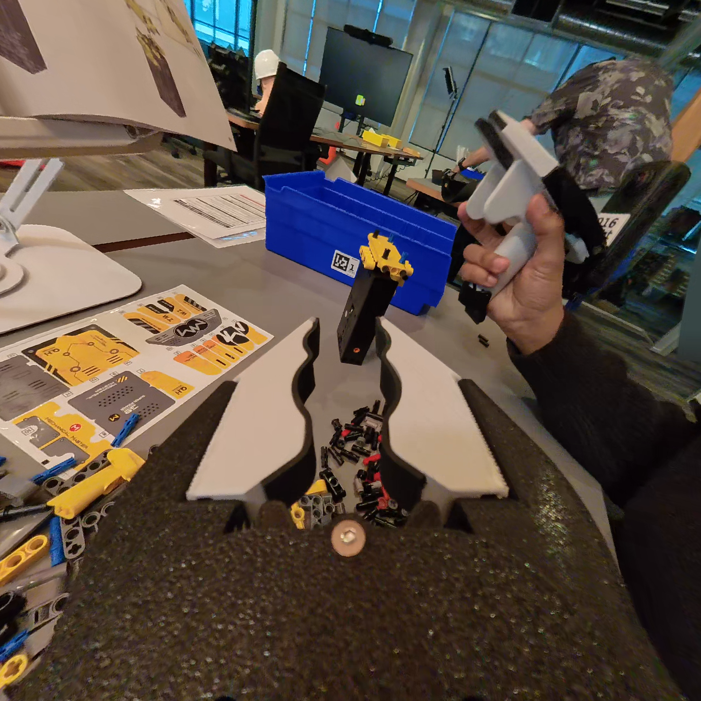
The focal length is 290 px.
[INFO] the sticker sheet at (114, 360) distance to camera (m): 0.236
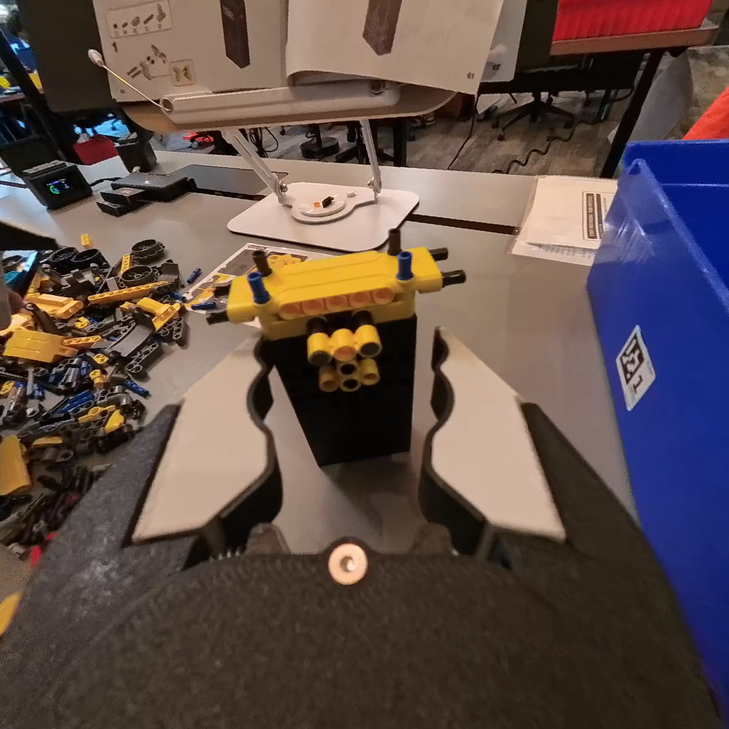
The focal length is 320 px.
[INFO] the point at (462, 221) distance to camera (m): 0.386
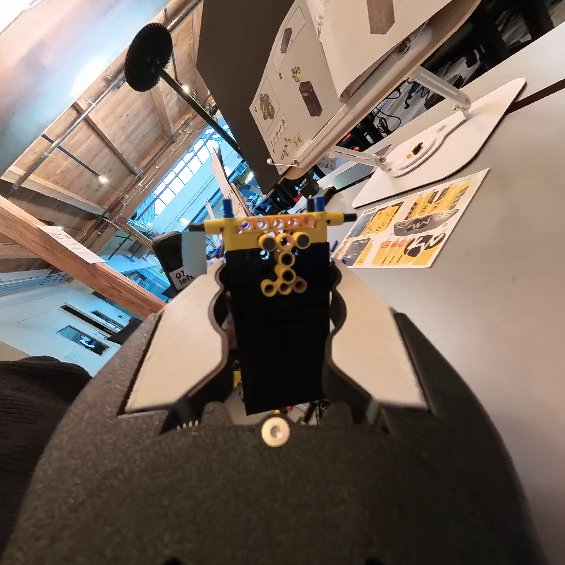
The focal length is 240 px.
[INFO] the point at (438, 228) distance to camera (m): 0.242
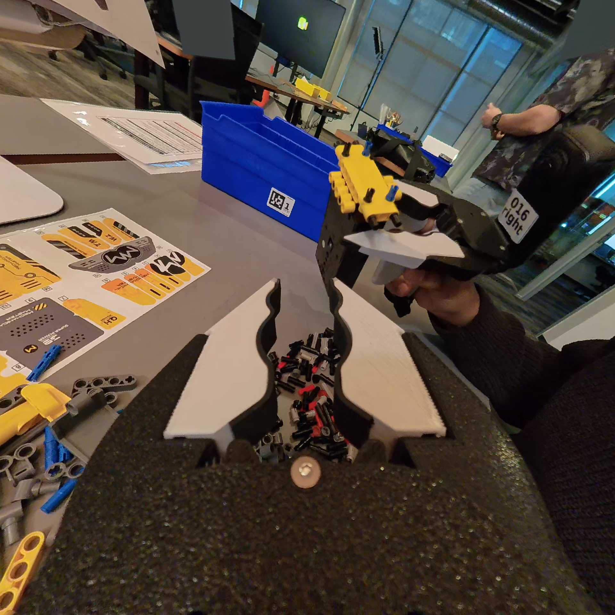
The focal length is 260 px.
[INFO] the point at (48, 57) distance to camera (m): 2.488
